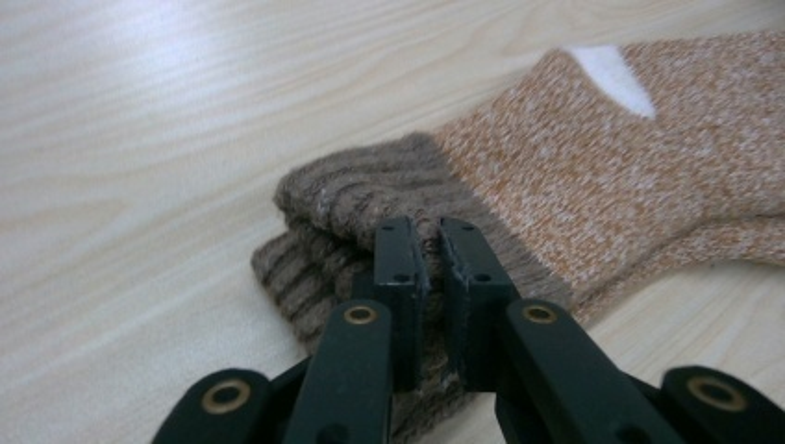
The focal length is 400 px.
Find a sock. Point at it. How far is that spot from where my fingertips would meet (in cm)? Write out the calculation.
Where the fingertips would meet: pixel (426, 248), depth ≈ 11.4 cm
Sock: pixel (611, 171), depth ≈ 18.4 cm
Forward = object depth - fingertip depth = 18.4 - 11.4 = 7.0 cm
Right of the fingertips ≈ 9.1 cm
Down from the fingertips ≈ -3.1 cm
Total distance = sqrt(forward^2 + right^2 + down^2) = sqrt(7.0^2 + 9.1^2 + (-3.1)^2) = 11.9 cm
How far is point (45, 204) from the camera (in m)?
0.152
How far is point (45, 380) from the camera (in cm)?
12.5
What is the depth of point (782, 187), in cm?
18.7
